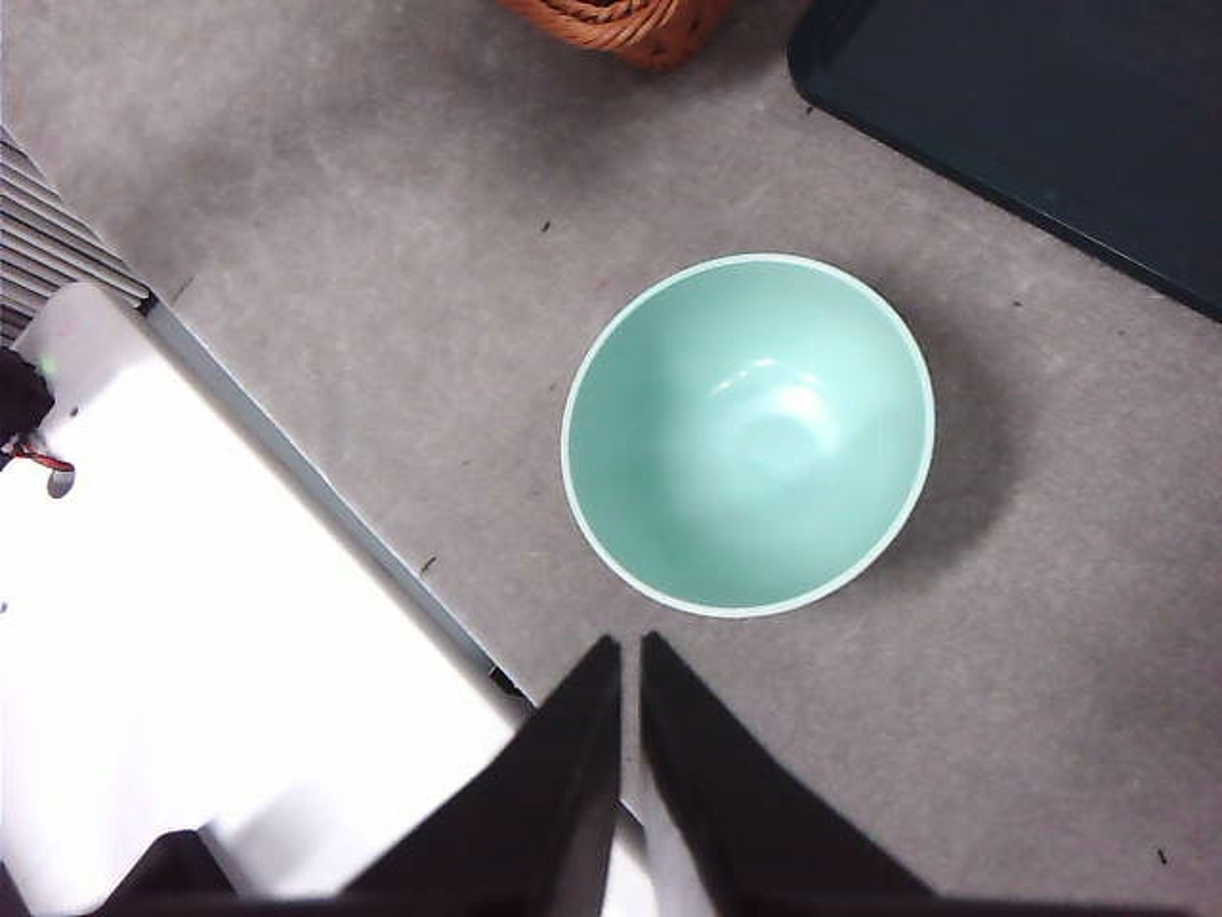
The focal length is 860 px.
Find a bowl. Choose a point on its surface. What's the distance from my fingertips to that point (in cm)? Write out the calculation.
Where the fingertips would meet: pixel (632, 663), depth ≈ 12.3 cm
Bowl: pixel (749, 434), depth ≈ 32.4 cm
Forward = object depth - fingertip depth = 32.4 - 12.3 = 20.1 cm
Right of the fingertips ≈ 4.6 cm
Down from the fingertips ≈ -3.8 cm
Distance = √(forward² + right² + down²) = √(20.1² + 4.6² + (-3.8)²) = 21.0 cm
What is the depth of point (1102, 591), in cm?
27.4
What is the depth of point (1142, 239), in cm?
29.2
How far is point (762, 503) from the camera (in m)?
0.318
